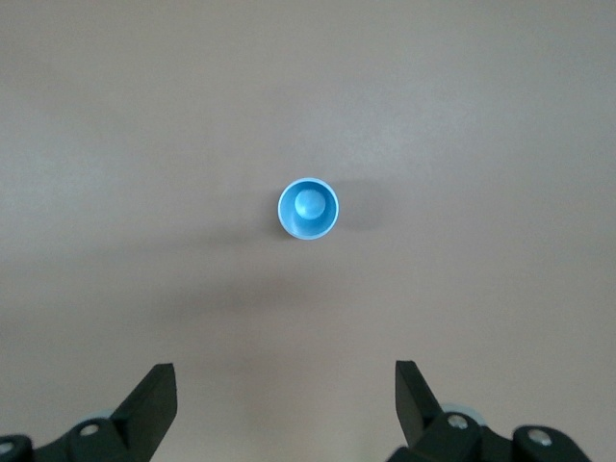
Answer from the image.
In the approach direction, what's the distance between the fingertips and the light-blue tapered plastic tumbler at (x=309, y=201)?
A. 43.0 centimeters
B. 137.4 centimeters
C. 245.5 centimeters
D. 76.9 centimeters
A. 43.0 centimeters
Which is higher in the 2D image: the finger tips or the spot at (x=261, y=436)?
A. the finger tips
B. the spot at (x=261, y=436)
A. the finger tips
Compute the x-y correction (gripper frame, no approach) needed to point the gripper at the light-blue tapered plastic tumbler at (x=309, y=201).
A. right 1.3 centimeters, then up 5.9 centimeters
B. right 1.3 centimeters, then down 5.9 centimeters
A. right 1.3 centimeters, then up 5.9 centimeters
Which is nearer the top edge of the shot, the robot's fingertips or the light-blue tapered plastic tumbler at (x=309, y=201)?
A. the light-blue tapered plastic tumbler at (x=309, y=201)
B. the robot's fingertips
A. the light-blue tapered plastic tumbler at (x=309, y=201)
